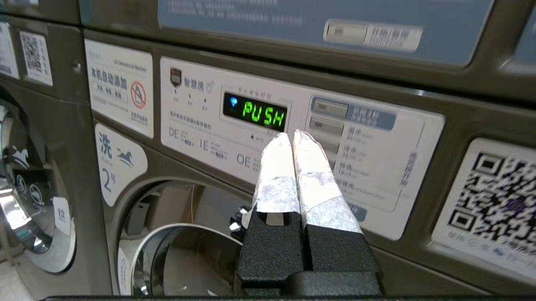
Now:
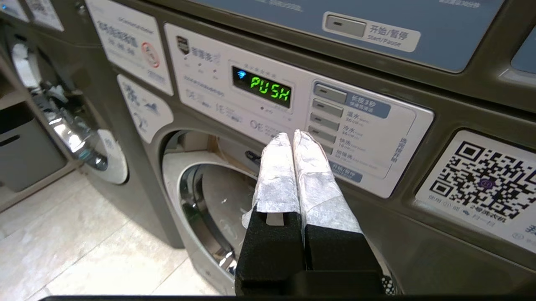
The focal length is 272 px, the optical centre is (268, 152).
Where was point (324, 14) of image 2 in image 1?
[326, 23]
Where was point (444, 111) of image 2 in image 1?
[455, 115]
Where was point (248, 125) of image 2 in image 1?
[234, 161]
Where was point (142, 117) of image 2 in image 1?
[111, 172]
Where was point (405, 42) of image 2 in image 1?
[407, 41]
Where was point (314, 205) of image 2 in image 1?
on the gripper
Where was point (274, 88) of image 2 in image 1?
[267, 112]
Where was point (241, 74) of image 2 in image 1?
[233, 101]
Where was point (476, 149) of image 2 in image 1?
[496, 161]
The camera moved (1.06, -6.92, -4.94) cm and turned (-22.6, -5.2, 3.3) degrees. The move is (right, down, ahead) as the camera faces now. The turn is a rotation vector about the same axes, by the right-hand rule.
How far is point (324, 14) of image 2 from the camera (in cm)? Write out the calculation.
Match in image 1: (326, 23)
Lens distortion: small
Corrected for the turn = (326, 23) rotated by (22.6, 5.2, -3.3) degrees = (364, -163)
Parallax in y = -163 - 14 = -177 px
Pixels from centre = -163 - 152 = -315 px
Depth = (focal length * move down - pixels from centre * move ahead) / parallax = (272 * (-6.92) - (-315) * (-4.94)) / (-177) = (-1882.24 - 1556.1) / (-177) = -3438.34 / (-177) = 19.4 cm
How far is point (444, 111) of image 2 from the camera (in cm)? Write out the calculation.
Match in image 1: (455, 115)
Lens distortion: small
Corrected for the turn = (455, 115) rotated by (22.6, 5.2, -3.3) degrees = (524, -31)
Parallax in y = -31 - 111 = -142 px
Pixels from centre = -31 - 152 = -183 px
Depth = (focal length * move down - pixels from centre * move ahead) / parallax = (272 * (-6.92) - (-183) * (-4.94)) / (-142) = (-1882.24 - 904.02) / (-142) = -2786.26 / (-142) = 19.6 cm
